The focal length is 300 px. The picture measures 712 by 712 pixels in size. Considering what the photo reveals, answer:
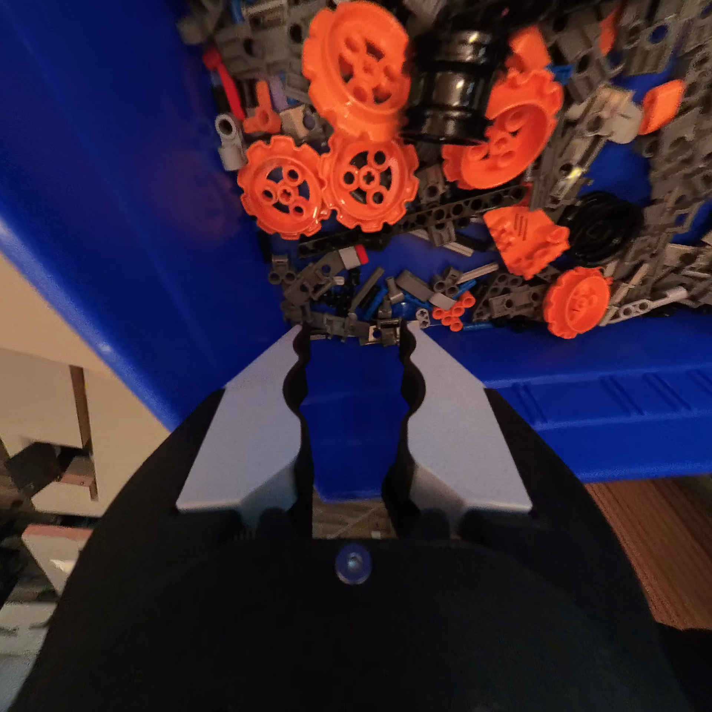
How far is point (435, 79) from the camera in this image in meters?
0.080

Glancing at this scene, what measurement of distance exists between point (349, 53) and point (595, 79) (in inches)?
3.38

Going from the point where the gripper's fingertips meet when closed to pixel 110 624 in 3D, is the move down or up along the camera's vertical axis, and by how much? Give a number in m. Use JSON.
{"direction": "down", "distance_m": 0.056}

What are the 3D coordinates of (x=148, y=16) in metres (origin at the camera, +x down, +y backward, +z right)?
(-0.090, -0.079, -0.055)

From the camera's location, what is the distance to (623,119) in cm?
11.8

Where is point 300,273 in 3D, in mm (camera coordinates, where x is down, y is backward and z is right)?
(-43, -156, -29)

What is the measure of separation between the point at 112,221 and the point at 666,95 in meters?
0.192

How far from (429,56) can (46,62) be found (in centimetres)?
8.3

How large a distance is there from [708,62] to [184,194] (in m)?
0.190

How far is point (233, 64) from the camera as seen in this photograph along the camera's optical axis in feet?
0.338

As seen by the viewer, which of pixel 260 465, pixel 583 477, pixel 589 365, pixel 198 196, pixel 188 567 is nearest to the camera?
pixel 188 567

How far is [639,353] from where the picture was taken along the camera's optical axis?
168 millimetres

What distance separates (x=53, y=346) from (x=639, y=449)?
13.04 inches

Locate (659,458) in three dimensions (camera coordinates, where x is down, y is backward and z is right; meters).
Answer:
(0.046, -0.132, 0.134)

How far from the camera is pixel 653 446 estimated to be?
0.445 feet

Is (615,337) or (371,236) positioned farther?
(615,337)

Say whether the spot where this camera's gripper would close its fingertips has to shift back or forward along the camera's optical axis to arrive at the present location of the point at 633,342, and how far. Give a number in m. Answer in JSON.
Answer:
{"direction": "forward", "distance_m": 0.022}

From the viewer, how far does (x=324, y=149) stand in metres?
0.125

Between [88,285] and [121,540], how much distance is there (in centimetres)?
5.0

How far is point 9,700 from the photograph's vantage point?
355.4 cm

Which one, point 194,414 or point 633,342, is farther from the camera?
point 633,342

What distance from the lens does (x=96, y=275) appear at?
6.3 centimetres

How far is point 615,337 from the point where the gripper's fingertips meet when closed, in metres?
0.157

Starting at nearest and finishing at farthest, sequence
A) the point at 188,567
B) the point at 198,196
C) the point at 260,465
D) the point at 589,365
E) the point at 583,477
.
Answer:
the point at 188,567
the point at 260,465
the point at 198,196
the point at 583,477
the point at 589,365

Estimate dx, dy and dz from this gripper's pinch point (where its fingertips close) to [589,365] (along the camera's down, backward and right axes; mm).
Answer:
(21, -14, 129)

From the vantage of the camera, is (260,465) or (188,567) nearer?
(188,567)

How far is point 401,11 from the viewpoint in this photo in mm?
94
